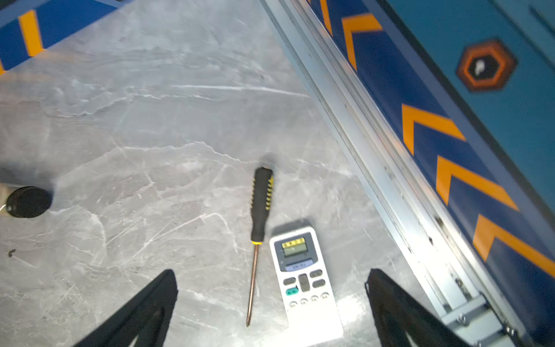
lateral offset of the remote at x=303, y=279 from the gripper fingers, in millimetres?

My estimate is 41 mm right.

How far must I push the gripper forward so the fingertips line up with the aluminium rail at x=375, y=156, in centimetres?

The aluminium rail at x=375, y=156: 19.7 cm.

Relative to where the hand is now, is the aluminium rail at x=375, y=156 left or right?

From what I can see, right.

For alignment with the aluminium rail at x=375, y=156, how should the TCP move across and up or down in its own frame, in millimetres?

It's 155 mm right and 26 mm down.

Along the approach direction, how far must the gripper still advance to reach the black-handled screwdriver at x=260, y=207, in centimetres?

14.3 cm.

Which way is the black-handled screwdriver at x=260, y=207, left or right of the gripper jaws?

Left, as far as I can tell.

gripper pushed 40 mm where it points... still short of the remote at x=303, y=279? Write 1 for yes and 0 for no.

1

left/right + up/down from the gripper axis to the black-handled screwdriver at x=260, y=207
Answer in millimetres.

Move 11 mm left and 68 mm down.

